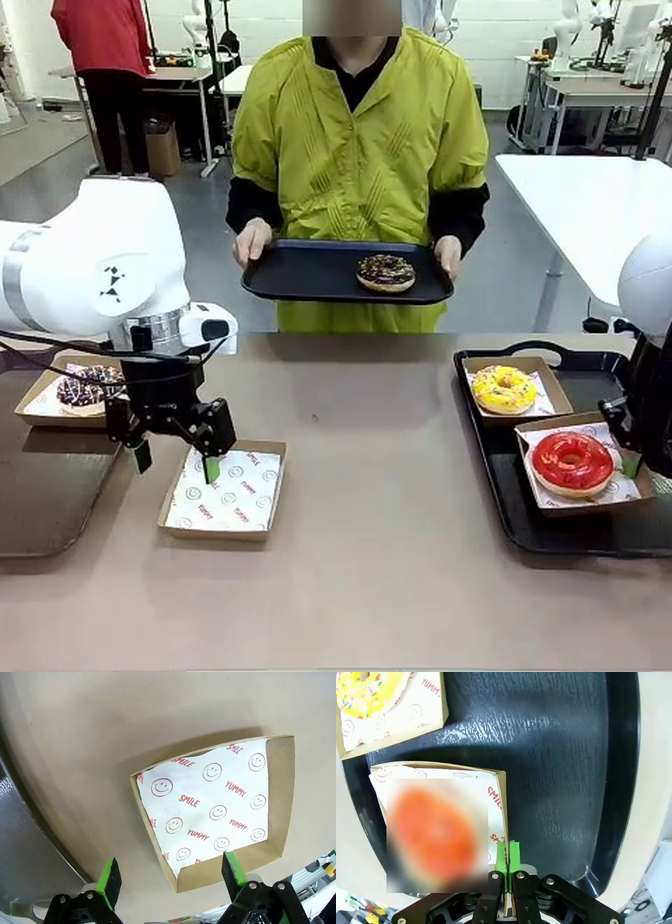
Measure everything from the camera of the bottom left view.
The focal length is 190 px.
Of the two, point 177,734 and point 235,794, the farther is point 235,794.
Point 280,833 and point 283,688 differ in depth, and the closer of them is point 283,688.
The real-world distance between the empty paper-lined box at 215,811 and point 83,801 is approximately 13 cm.
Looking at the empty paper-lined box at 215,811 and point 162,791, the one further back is the empty paper-lined box at 215,811.
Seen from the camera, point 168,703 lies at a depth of 13 cm.
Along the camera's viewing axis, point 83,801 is 16 cm out.
